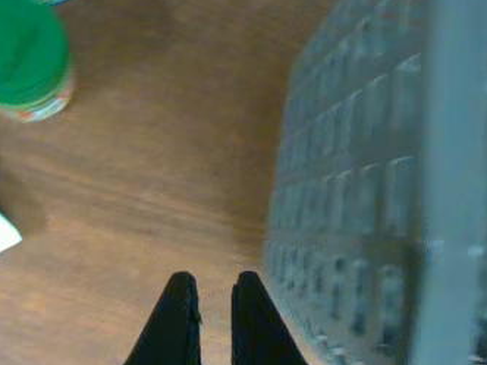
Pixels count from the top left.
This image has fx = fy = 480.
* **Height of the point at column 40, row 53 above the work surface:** 8.2 centimeters
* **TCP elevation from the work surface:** 27.6 centimeters
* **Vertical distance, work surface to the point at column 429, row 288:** 28.1 centimeters
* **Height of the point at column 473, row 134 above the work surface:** 28.3 centimeters
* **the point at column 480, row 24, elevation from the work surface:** 28.3 centimeters
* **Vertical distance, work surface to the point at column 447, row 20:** 28.1 centimeters
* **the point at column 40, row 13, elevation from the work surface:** 8.5 centimeters
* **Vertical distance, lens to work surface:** 37.4 centimeters
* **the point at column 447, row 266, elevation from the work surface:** 28.1 centimeters
